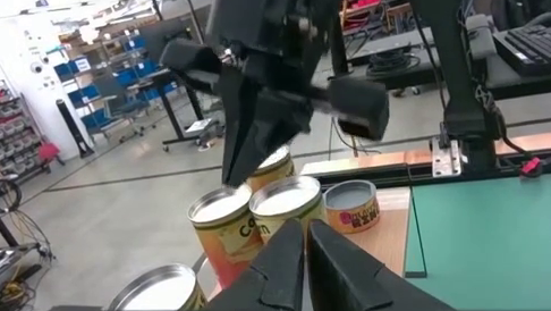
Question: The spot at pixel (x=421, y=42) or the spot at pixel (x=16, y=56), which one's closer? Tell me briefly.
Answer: The spot at pixel (x=421, y=42) sits closer.

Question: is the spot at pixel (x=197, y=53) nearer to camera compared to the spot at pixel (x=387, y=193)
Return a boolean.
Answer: True

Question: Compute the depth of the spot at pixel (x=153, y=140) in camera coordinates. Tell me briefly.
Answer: Depth: 5.26 meters.

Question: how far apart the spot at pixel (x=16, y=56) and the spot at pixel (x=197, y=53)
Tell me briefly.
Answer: Roughly 6.06 meters.

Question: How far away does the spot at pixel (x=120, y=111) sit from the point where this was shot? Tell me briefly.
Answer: Close to 5.67 meters.

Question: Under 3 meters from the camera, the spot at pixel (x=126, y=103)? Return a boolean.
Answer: False

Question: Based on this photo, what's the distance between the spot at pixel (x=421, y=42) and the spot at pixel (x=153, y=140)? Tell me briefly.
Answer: ~4.66 meters

